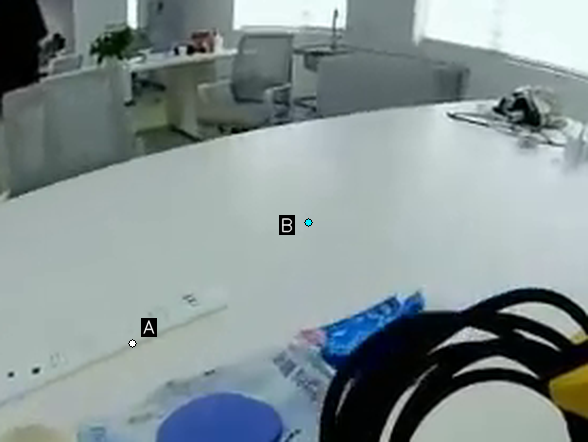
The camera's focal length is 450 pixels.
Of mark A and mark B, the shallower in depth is mark A.
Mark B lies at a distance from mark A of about 0.33 meters.
